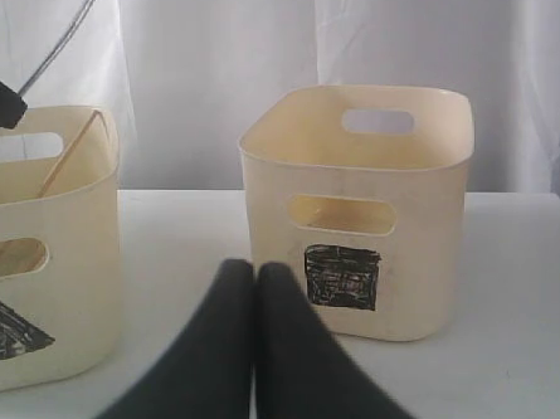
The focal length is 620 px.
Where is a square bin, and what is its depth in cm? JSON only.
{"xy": [386, 281], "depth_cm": 45.4}
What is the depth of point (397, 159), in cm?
67.0
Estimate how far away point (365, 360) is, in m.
0.462
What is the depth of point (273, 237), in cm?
47.5
